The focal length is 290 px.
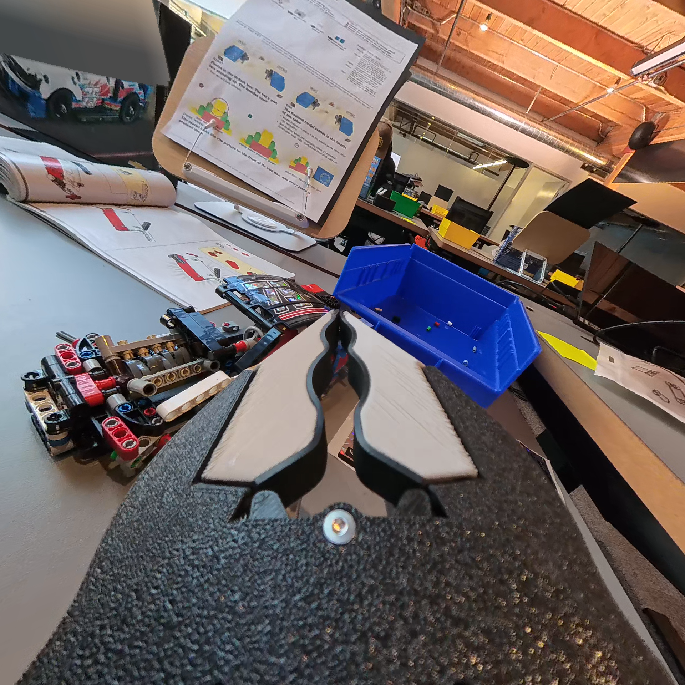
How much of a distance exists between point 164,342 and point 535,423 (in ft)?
1.627

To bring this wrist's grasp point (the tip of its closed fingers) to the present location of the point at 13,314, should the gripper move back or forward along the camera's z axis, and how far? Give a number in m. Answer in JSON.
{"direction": "forward", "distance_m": 0.049}

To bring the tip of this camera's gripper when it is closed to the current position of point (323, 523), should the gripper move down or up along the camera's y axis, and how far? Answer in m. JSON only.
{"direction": "down", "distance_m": 0.047}

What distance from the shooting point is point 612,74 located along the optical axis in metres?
4.309

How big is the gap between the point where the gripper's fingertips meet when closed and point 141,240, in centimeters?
33.3

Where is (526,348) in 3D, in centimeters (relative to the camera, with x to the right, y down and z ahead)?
(18.8, 0.6, 29.4)

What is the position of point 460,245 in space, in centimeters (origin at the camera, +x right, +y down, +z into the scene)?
(76.1, -62.3, 185.0)

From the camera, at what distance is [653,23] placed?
3334 millimetres

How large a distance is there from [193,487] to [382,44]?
774 mm

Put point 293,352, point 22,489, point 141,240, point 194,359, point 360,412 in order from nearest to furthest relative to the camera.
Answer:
point 360,412, point 293,352, point 22,489, point 194,359, point 141,240

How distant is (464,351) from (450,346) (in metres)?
0.029

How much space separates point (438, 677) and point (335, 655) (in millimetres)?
13

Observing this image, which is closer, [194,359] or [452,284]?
[194,359]

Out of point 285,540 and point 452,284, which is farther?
point 452,284

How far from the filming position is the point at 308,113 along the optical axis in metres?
0.492

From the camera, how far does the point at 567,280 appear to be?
1921 millimetres

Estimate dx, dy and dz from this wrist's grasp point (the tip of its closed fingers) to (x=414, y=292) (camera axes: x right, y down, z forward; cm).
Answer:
(14.2, -8.3, 41.0)

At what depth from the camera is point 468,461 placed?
0.068 meters

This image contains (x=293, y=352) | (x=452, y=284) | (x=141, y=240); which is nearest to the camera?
(x=293, y=352)

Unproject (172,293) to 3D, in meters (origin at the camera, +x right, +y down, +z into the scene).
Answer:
(-0.173, -0.049, 0.292)

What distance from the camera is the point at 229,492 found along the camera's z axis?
0.199 feet

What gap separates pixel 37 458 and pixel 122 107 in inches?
25.36

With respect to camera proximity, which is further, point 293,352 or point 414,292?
point 414,292

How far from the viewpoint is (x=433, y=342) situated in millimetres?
457

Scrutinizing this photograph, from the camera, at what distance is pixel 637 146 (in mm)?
4861

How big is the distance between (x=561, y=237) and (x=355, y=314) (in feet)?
6.005

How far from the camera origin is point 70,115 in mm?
534
